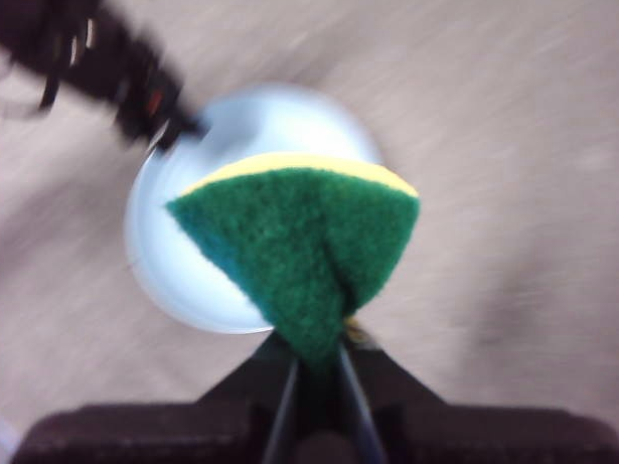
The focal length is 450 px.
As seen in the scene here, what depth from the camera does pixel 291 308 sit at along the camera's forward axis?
10.0cm

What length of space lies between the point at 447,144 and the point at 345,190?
0.337 m

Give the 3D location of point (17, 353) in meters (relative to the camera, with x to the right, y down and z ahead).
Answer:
(-0.239, 0.100, 0.379)

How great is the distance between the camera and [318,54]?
48.2cm

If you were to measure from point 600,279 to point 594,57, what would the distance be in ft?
0.747

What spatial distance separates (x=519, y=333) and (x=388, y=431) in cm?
30.0

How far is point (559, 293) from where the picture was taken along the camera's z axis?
0.334 meters

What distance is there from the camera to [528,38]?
1.471ft

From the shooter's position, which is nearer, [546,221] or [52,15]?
[52,15]

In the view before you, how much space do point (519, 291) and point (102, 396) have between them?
1.070 feet

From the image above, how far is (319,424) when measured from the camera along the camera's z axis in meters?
0.107

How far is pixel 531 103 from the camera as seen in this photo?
414 mm

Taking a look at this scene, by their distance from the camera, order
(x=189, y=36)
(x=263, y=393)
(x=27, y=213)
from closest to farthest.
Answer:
1. (x=263, y=393)
2. (x=27, y=213)
3. (x=189, y=36)

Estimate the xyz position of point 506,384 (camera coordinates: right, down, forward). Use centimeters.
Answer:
(13.6, 10.5, 31.2)

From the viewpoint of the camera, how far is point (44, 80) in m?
0.317

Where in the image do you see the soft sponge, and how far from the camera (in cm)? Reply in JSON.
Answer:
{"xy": [305, 247], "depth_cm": 9.8}

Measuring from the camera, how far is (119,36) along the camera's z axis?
327 mm

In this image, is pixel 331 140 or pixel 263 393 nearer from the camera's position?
pixel 263 393
